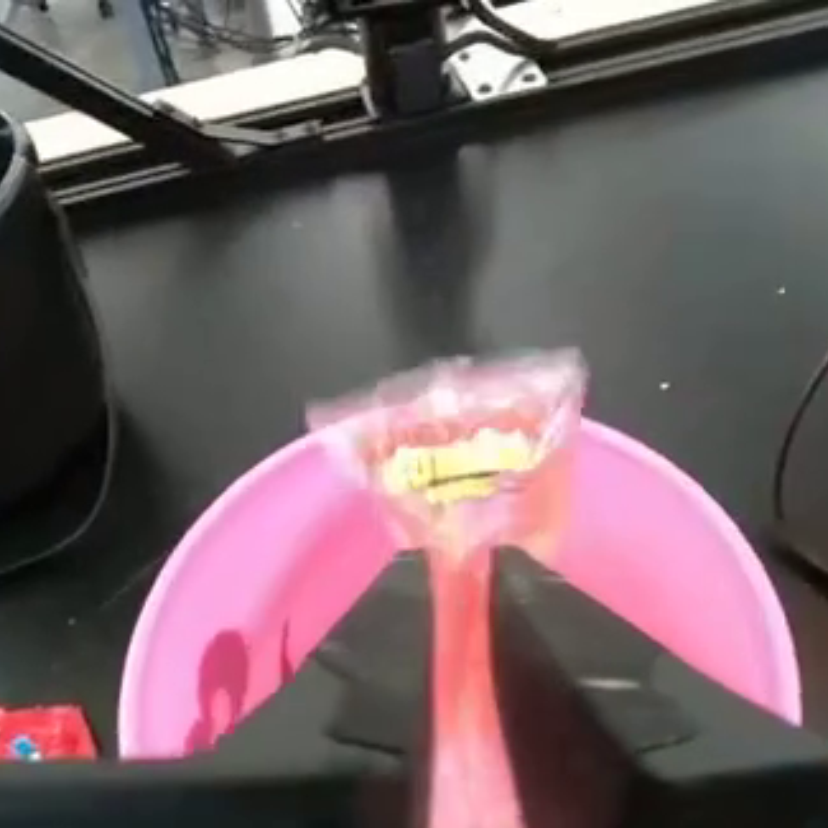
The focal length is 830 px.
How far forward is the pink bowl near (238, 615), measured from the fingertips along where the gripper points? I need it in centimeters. 10.2
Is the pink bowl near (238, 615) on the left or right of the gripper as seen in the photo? left
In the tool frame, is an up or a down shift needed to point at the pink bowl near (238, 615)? down
